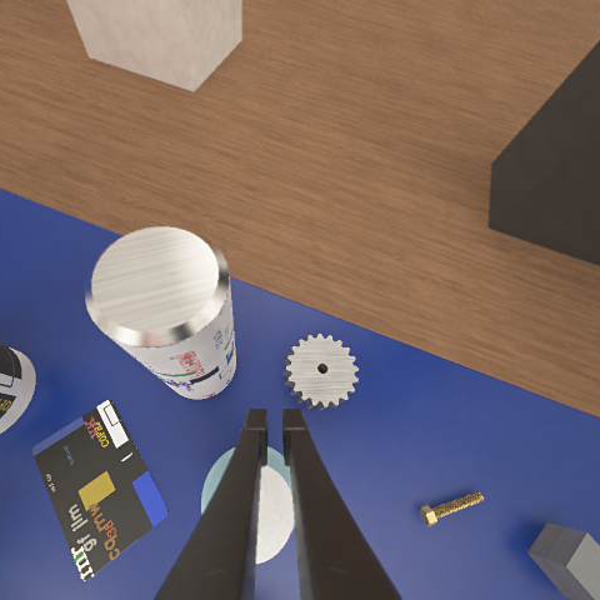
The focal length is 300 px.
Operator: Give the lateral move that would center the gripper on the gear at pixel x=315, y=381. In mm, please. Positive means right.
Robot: +29
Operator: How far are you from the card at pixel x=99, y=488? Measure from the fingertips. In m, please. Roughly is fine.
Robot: 0.15
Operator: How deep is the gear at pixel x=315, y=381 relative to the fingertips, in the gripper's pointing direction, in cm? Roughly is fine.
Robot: 9
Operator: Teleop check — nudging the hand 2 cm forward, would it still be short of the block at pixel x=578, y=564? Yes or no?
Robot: Yes
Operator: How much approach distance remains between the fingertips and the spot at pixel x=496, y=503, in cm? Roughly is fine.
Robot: 9
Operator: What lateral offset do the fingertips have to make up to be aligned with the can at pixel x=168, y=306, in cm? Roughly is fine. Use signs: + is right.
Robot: -4
